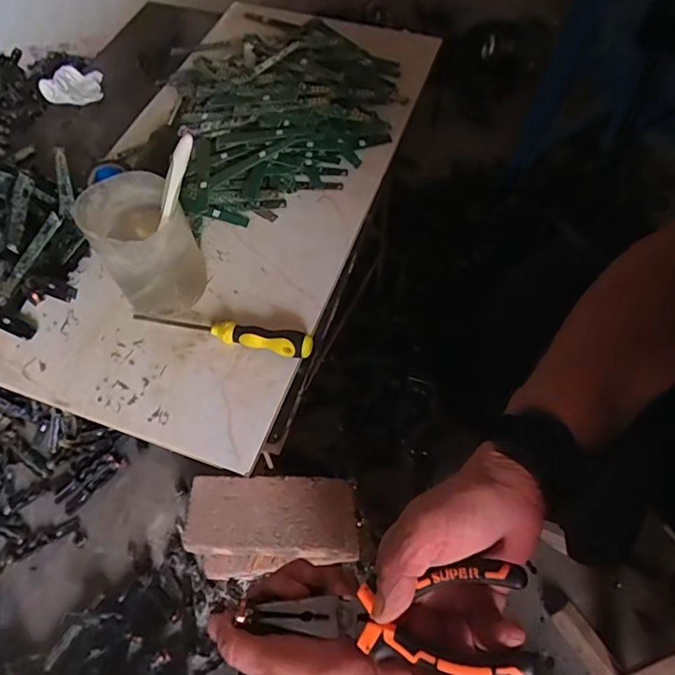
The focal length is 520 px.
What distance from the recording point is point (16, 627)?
2.380 ft

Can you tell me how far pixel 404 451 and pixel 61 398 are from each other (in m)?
0.550

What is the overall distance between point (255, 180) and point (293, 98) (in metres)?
0.103

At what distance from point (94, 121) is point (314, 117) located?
11.03 inches

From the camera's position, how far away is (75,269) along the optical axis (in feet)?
1.629

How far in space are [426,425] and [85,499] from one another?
1.841 feet

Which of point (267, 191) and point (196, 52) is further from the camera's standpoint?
point (196, 52)

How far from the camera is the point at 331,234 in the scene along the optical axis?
0.530m

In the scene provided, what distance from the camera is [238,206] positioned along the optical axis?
1.775 feet

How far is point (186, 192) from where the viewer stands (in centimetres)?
54.7

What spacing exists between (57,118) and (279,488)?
22.10 inches

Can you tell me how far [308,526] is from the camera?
707 millimetres

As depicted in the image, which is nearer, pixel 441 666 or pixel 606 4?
pixel 441 666

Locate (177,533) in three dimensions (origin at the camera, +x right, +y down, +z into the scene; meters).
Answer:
(-0.247, 0.303, 0.800)

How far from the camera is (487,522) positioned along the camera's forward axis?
0.942ft

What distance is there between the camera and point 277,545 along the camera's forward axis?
0.700 m

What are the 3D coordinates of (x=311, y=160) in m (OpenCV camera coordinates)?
(-0.028, -0.192, 0.563)

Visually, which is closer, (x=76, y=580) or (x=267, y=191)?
(x=267, y=191)

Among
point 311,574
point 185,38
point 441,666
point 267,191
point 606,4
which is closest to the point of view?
point 441,666

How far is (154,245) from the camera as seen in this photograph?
1.314ft

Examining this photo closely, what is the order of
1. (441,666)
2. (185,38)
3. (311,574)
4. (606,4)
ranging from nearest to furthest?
(441,666) → (311,574) → (606,4) → (185,38)

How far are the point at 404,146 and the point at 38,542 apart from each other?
0.989 meters

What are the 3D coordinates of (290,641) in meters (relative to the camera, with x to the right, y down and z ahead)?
(-0.027, 0.177, 0.301)
